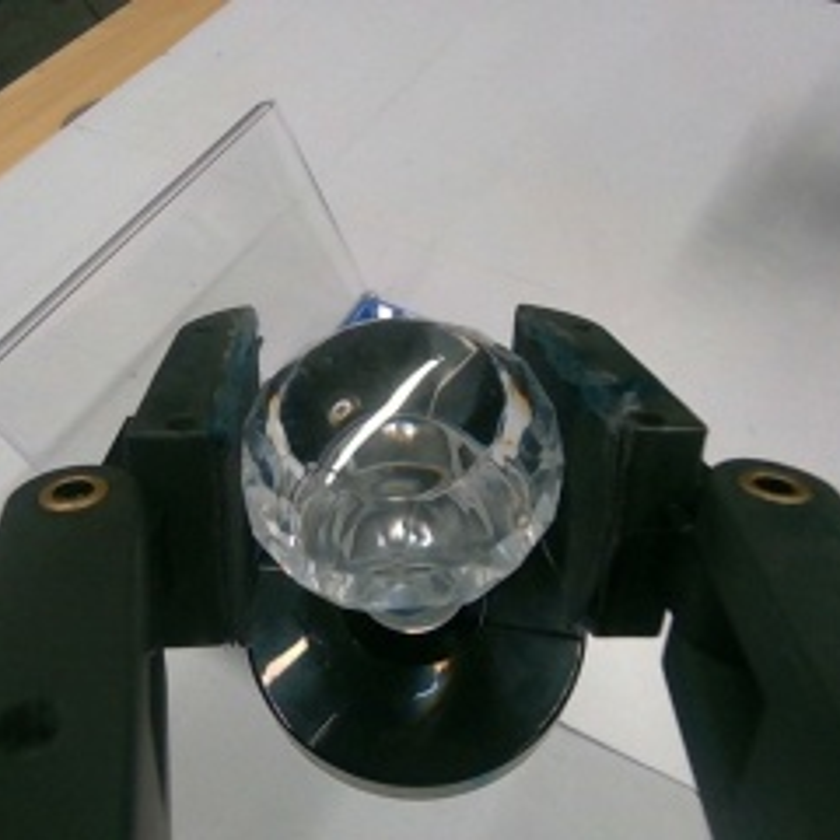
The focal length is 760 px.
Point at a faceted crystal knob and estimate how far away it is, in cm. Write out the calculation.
Position in the image: (400, 428)
Edges: (291, 574), (511, 354)
Apparent span = sqrt((511 - 291)**2 + (574 - 354)**2) = 311 px
Physical span ~ 4.0 cm
Distance from the camera = focal length * physical span / apparent span = 760 * 4.0 / 311 = 9.8 cm
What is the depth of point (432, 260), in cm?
33.1
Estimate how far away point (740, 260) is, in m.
0.318
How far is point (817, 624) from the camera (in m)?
0.060
